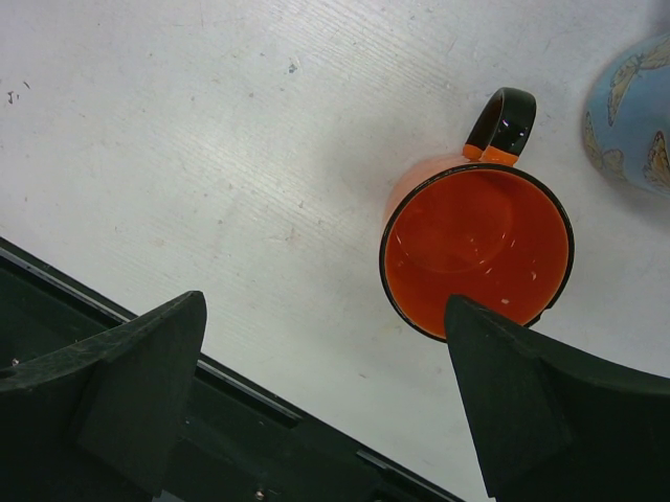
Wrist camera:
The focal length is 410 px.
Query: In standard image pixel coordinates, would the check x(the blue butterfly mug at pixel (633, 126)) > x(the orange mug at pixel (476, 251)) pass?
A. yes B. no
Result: A
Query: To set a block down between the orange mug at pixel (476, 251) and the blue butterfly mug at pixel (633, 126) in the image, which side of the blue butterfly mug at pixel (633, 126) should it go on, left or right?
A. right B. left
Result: B
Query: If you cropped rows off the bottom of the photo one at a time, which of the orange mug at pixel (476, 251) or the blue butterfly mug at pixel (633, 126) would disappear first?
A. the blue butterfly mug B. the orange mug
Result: B
